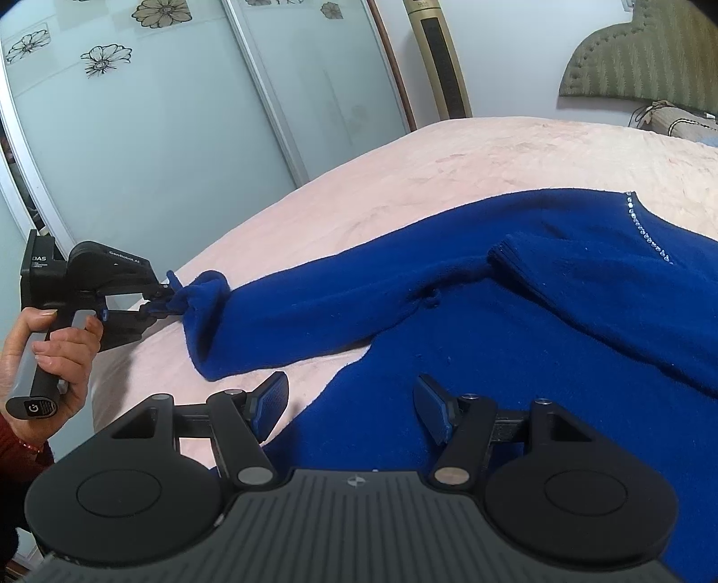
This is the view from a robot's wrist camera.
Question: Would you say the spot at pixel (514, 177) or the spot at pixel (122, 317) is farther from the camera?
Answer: spot at pixel (514, 177)

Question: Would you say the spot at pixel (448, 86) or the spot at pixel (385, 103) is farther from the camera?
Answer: spot at pixel (385, 103)

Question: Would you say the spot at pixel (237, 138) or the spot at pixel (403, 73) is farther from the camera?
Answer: spot at pixel (403, 73)

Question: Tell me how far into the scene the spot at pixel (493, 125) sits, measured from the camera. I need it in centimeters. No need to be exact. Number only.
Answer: 62

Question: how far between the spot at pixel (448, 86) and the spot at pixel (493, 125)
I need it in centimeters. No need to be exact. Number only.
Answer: 60

